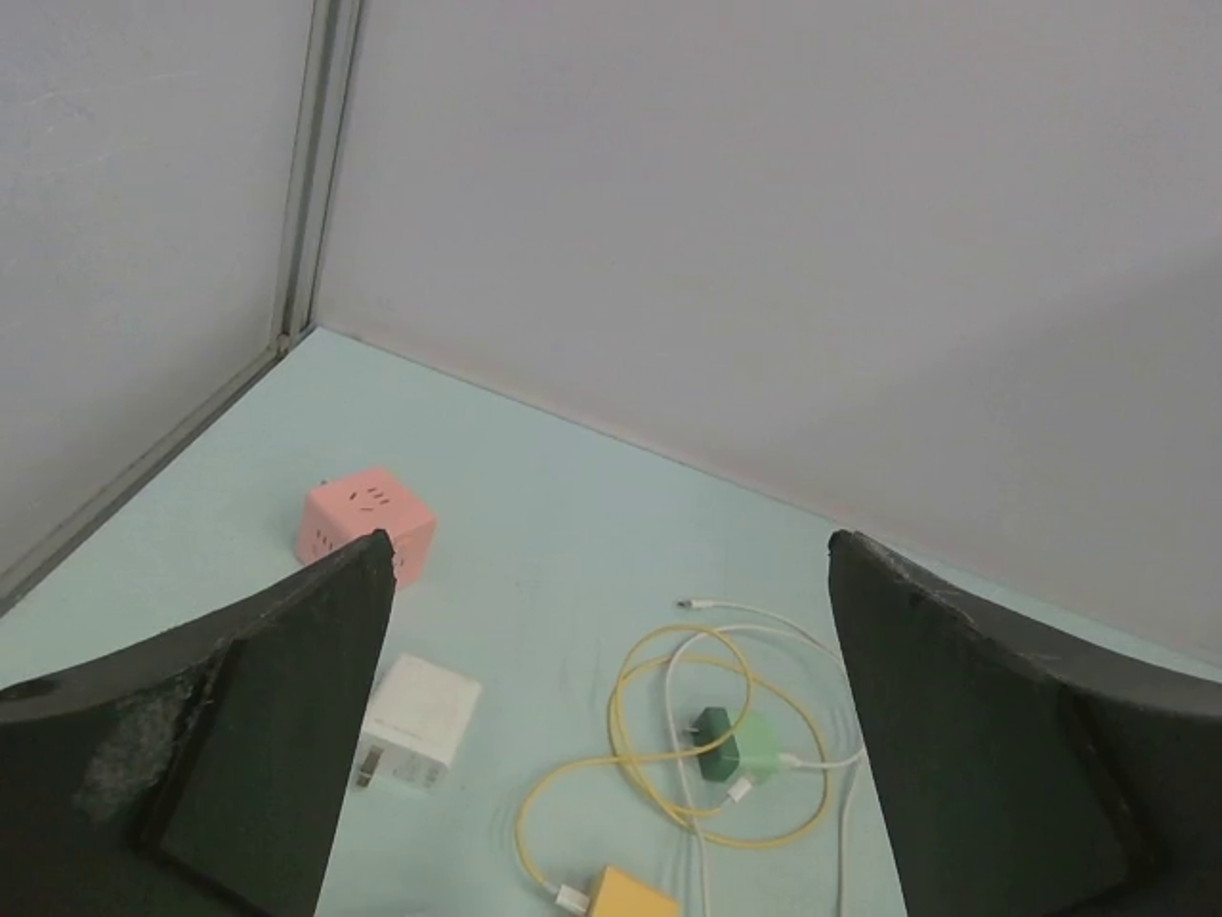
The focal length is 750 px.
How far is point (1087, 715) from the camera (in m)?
0.067
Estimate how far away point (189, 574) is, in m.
0.452
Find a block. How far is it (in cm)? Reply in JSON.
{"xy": [358, 505], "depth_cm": 47.0}
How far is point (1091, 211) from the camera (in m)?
0.601
